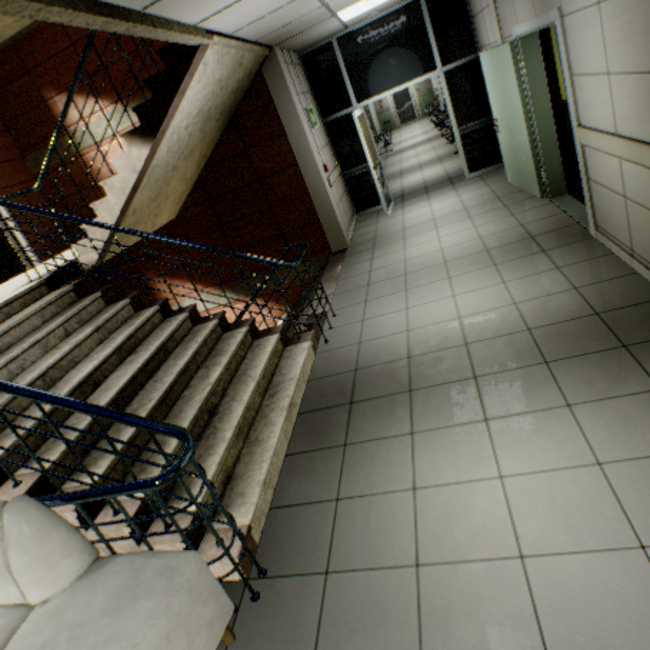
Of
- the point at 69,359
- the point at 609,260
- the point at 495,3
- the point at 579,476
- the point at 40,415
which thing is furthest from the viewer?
the point at 495,3

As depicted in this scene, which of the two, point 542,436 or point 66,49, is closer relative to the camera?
point 542,436

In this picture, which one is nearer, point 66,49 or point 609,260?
point 609,260

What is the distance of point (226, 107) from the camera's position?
6403 mm

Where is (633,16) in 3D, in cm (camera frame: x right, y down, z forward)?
(192, -194, 291)

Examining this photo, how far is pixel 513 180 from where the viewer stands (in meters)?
7.35

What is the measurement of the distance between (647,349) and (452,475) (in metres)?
1.61

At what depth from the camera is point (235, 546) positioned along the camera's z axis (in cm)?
272

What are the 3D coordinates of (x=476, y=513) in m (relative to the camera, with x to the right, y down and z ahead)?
(0.81, 1.01, 2.57)

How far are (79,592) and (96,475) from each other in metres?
0.65

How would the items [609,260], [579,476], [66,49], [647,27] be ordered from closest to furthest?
[579,476] → [647,27] → [609,260] → [66,49]

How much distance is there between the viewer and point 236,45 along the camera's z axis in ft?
17.0

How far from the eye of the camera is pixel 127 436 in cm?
324

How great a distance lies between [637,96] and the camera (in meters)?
3.16

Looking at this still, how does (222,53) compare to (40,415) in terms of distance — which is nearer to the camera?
(40,415)

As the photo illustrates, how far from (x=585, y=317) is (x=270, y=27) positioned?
4.74 m

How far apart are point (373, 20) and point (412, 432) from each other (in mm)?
7701

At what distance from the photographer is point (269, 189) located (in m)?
7.62

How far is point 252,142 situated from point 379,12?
3.23 m

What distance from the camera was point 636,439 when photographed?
2.63 meters

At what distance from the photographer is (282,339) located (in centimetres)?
489

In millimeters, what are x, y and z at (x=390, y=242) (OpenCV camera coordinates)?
(1022, -1333, 7296)

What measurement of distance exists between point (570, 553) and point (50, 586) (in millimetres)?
2489
